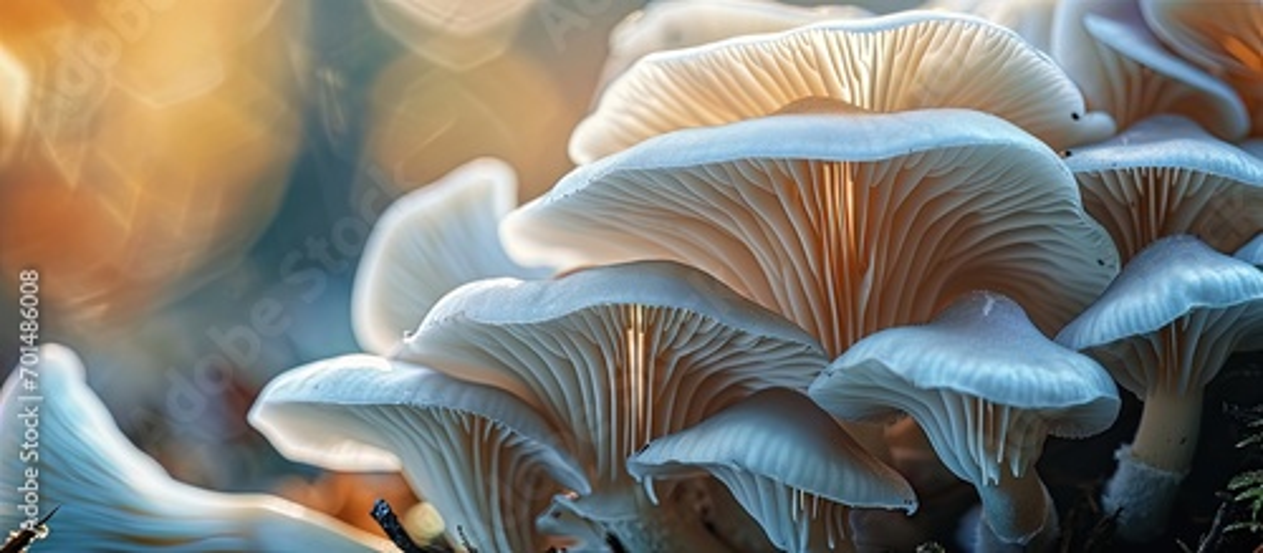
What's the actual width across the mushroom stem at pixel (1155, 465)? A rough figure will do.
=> 1 cm
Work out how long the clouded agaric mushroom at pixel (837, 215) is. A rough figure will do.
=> 8 cm
